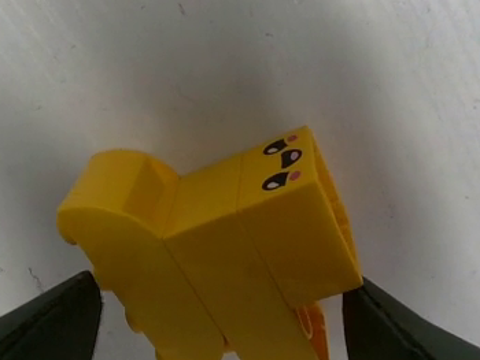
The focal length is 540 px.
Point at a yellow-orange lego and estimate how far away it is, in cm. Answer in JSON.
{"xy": [220, 256], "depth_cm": 12.5}
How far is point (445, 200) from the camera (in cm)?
15.2
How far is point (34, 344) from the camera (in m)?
0.102
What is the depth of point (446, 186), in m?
0.149
